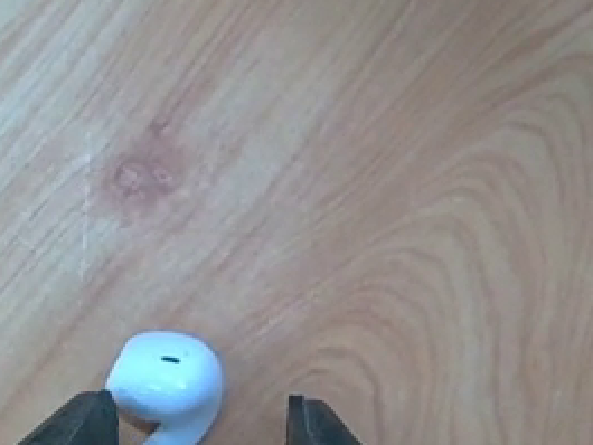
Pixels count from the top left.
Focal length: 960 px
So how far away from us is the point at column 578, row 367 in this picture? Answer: Approximately 0.170 meters.
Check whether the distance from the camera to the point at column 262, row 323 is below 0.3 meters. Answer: Yes.
